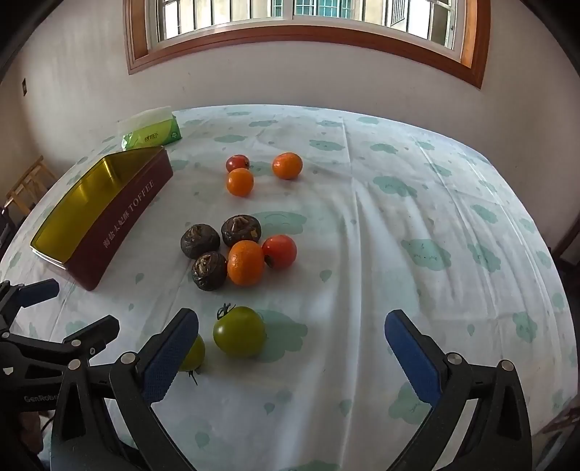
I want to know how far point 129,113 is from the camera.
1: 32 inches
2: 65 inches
1: 32 inches
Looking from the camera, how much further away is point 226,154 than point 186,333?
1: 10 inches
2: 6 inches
1: 10 inches
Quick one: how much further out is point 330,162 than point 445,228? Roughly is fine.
3 inches
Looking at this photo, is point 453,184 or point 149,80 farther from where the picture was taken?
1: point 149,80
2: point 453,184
1: point 149,80
